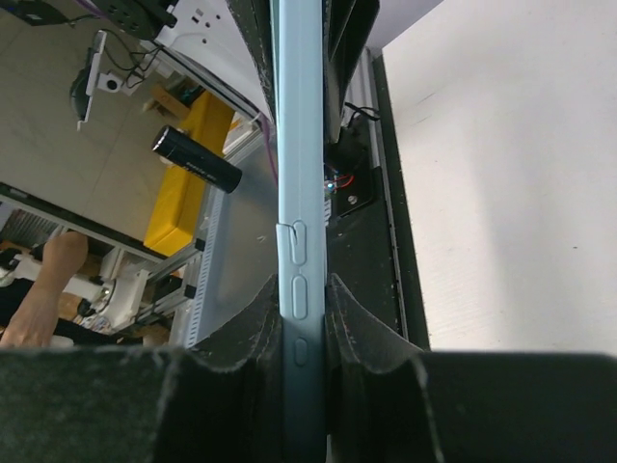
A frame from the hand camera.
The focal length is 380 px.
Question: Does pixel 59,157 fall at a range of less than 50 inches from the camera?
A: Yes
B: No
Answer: B

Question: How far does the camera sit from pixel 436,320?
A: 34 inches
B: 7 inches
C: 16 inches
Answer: C

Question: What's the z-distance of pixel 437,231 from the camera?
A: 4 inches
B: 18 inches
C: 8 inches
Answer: B

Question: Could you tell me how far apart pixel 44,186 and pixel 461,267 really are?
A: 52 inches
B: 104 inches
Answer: B

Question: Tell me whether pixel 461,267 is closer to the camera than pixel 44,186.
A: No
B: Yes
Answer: B

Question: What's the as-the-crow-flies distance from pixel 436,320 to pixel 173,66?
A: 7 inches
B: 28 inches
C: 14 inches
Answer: B

